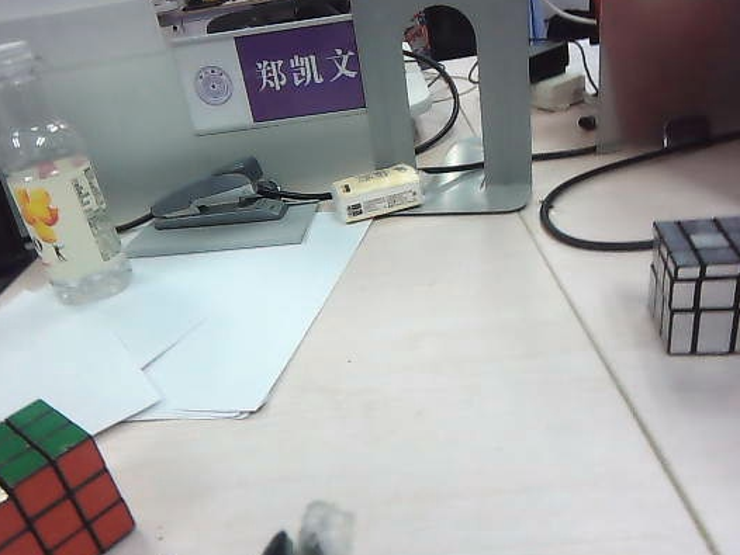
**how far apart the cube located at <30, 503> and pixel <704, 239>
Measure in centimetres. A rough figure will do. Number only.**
36

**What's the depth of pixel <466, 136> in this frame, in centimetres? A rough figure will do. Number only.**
77

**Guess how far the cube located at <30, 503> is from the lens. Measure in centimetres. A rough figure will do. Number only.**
26

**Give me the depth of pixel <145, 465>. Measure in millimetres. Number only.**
346

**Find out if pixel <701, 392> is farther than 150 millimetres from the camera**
Yes

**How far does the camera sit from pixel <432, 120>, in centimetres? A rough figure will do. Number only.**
85

